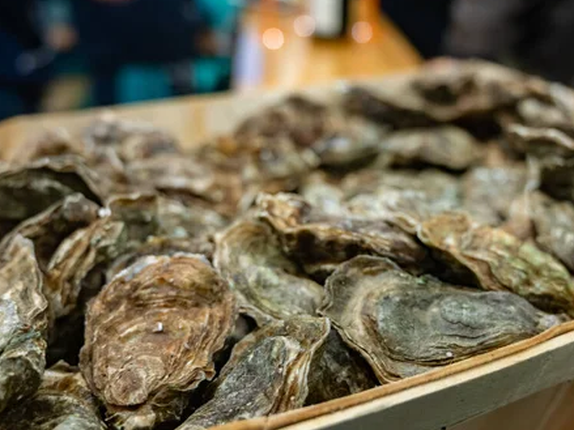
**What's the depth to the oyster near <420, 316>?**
0.327 m

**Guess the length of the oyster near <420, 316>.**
0.095 m

